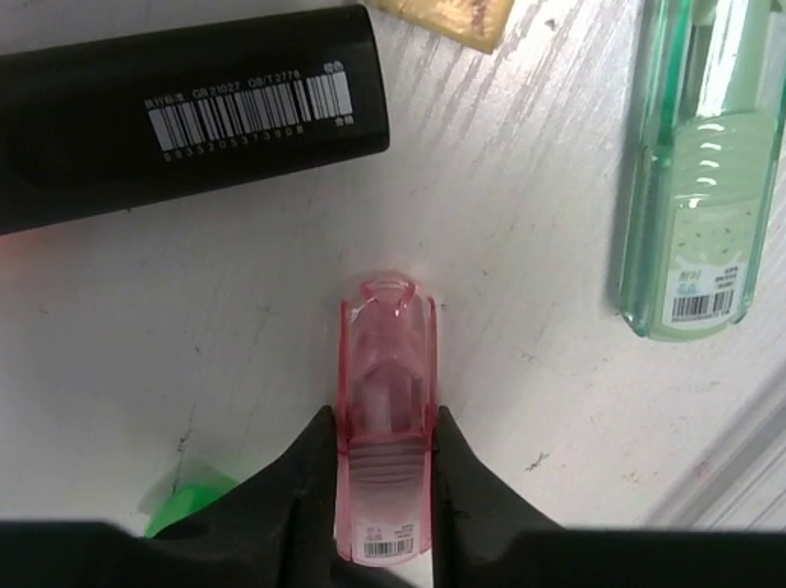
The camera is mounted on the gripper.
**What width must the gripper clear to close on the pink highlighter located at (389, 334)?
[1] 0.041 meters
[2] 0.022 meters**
[2] 0.022 meters

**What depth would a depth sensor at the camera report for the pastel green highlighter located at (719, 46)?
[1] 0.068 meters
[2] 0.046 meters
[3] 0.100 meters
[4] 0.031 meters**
[3] 0.100 meters

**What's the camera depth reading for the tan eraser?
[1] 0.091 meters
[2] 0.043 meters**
[1] 0.091 meters

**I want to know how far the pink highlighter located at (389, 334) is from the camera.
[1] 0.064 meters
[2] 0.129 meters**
[2] 0.129 meters

